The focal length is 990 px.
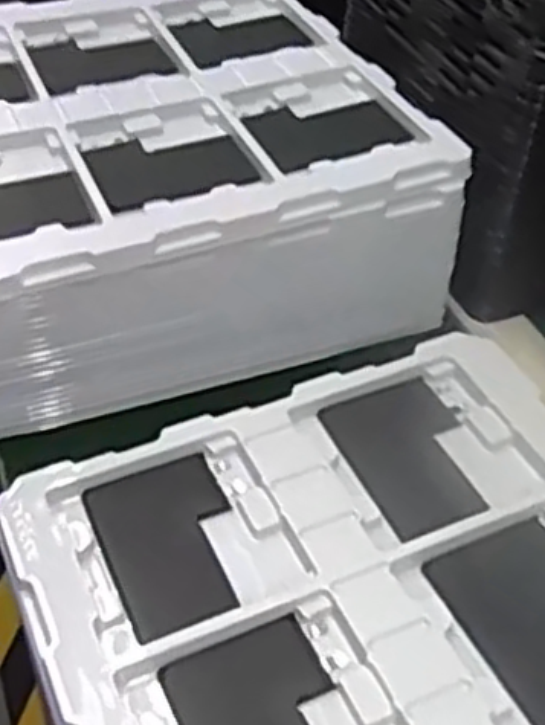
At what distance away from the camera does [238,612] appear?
435 millimetres

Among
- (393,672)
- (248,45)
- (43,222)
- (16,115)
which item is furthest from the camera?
(248,45)

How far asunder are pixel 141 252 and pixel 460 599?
0.729 feet

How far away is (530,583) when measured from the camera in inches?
17.98

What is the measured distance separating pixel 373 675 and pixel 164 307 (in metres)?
0.22

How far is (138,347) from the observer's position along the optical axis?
1.809 ft

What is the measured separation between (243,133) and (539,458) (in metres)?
0.25

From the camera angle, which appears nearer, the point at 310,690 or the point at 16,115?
the point at 310,690

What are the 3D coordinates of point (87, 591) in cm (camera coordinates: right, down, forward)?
(-8.2, 10.1, 43.9)

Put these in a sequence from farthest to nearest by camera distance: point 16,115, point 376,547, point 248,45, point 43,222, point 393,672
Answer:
point 248,45, point 16,115, point 43,222, point 376,547, point 393,672

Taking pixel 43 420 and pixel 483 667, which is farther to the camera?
pixel 43 420

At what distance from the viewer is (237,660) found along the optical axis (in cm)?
42.5

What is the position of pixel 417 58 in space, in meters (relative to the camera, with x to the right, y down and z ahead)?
(0.090, -0.190, 0.613)

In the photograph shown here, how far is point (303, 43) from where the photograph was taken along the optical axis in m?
0.67

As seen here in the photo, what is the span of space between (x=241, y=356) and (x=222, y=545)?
0.15 metres

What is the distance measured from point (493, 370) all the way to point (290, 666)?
0.20 metres

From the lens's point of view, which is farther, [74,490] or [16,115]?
[16,115]

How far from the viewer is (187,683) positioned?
1.367ft

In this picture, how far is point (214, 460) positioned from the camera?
0.50 meters

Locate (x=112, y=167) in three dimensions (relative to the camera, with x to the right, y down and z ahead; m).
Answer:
(-0.092, -0.113, 0.556)

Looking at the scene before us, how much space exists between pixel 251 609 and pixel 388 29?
1.285 feet

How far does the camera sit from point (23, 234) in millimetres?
497

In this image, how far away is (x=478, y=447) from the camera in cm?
50.9
